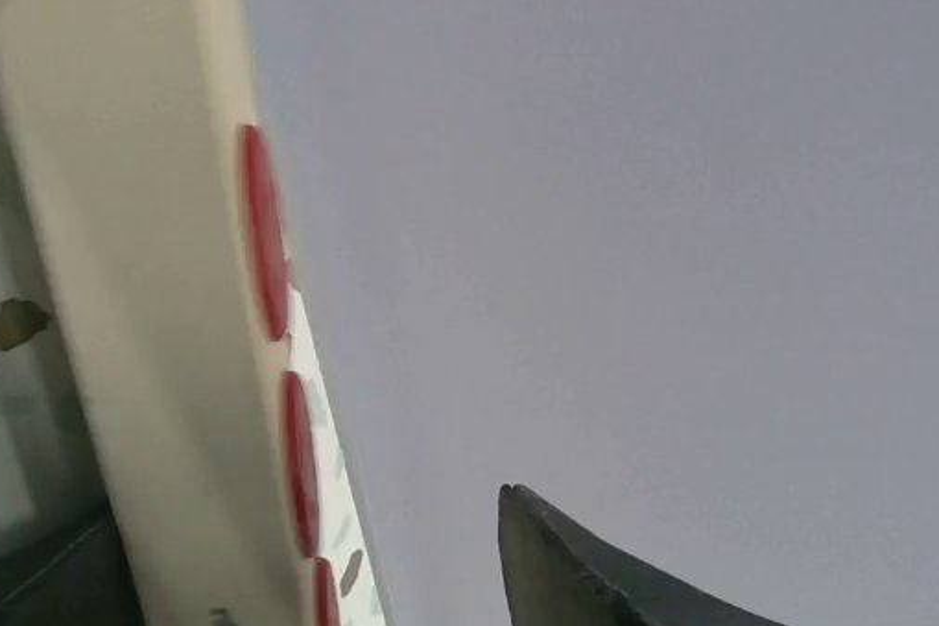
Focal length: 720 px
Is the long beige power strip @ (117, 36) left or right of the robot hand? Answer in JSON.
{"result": "left"}
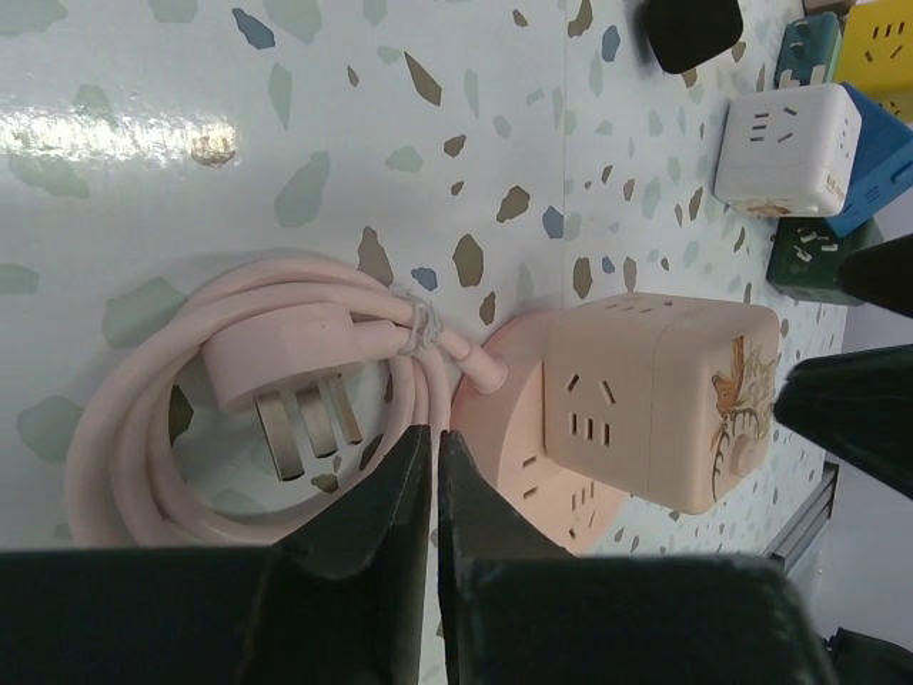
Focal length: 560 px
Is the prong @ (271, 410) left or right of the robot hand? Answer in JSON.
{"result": "left"}
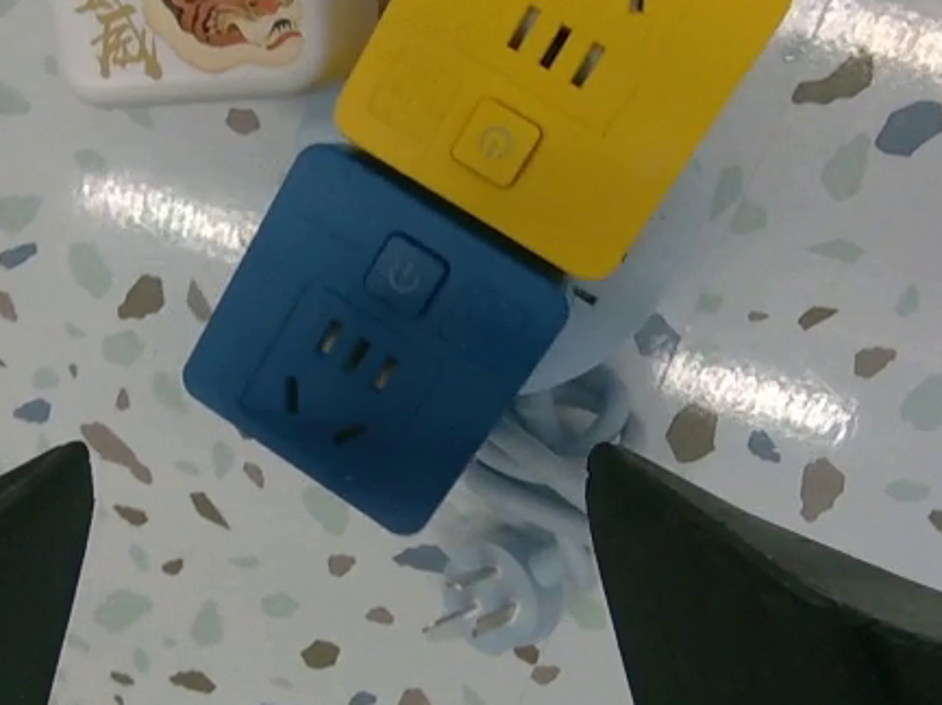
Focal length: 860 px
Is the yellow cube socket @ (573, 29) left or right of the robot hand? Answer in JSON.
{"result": "right"}
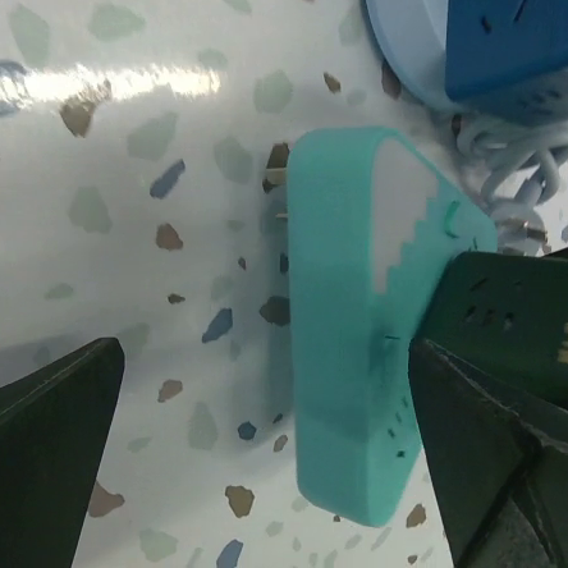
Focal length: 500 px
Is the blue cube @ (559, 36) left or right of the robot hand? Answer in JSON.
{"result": "right"}
